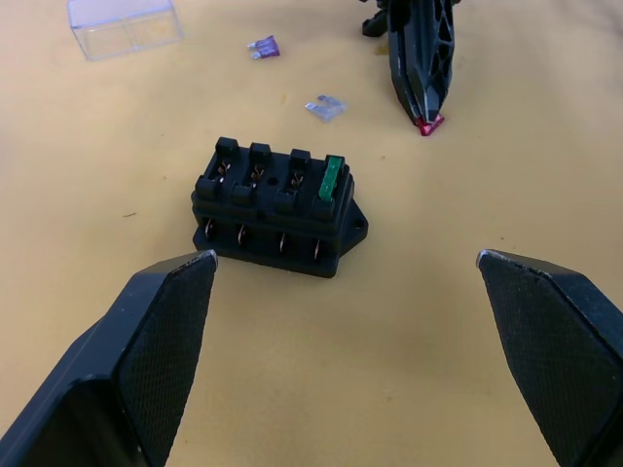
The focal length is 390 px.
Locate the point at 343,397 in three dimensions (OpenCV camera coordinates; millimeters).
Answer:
(12, 60, 139)

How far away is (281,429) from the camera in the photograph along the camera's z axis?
133mm

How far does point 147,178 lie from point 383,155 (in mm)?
126

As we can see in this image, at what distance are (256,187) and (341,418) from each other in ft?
0.30

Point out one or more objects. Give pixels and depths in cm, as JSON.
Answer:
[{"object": "purple fuse", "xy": [263, 47], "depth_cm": 25.6}]

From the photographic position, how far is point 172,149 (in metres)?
0.21

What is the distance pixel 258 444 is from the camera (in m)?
0.13

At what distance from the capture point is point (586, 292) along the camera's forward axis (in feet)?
0.23

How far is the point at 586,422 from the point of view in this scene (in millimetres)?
63

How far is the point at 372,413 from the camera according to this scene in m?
0.13

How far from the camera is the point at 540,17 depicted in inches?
10.89

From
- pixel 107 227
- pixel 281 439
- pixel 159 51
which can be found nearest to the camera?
pixel 281 439

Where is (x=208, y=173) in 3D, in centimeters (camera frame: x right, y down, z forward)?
(-4.2, -2.4, 15.8)

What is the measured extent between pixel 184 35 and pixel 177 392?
0.900 feet

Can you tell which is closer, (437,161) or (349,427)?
(349,427)

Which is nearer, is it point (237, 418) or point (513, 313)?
point (513, 313)

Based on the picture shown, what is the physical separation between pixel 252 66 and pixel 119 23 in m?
0.09

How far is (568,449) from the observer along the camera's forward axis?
6.8 centimetres
